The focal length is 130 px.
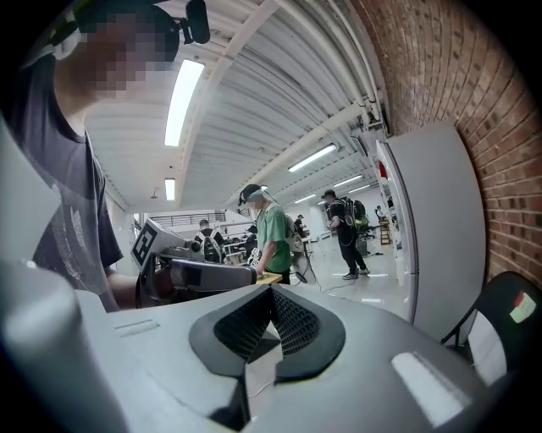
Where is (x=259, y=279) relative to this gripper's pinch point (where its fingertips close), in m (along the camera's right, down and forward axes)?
(-0.083, 0.442, 0.890)

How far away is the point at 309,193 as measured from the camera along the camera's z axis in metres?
4.31

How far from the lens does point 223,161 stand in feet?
8.71

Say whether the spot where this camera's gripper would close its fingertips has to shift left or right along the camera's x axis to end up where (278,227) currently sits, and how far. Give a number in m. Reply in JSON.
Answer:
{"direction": "right", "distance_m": 0.073}

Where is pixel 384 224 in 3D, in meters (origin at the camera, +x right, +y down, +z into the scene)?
(3.833, 0.170, 3.457)

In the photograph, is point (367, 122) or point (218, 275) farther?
point (367, 122)

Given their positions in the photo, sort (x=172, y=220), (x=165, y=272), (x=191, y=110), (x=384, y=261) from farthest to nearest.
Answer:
(x=172, y=220)
(x=384, y=261)
(x=191, y=110)
(x=165, y=272)

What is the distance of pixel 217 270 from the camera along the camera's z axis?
0.12 meters

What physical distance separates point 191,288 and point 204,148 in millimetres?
2698

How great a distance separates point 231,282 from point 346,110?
278.4 centimetres

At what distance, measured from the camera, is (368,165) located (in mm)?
3892

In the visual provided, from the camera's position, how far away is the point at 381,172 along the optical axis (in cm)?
77.6

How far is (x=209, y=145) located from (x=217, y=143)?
0.481 ft

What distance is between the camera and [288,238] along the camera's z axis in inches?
48.01

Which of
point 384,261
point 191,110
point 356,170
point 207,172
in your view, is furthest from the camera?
point 356,170

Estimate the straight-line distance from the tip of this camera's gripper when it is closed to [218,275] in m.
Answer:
0.05

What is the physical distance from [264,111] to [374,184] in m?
5.11

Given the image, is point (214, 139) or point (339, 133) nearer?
point (214, 139)

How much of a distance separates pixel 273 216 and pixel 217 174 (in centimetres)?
265.9

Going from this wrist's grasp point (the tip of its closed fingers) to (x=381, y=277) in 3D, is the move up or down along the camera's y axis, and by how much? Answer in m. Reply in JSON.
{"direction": "down", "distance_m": 0.892}

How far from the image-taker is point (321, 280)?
2.27 meters

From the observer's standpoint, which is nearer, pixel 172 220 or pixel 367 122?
pixel 367 122

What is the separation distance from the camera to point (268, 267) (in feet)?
3.73

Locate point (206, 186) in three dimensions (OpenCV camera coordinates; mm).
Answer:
(-1893, -975, 3487)

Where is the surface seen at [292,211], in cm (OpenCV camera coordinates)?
(77.3, -26.6, 443.3)

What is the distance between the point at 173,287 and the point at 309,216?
445.0 cm

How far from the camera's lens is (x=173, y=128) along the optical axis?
1.14m
